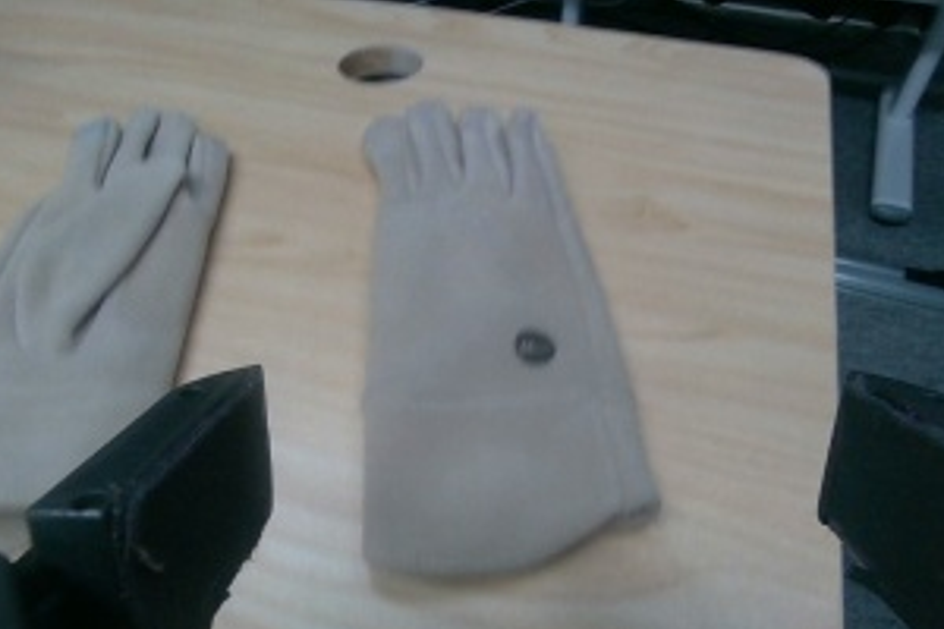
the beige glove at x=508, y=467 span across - 0.085 m
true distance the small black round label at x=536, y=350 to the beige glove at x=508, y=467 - 0.046 m
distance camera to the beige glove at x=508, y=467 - 0.205 m
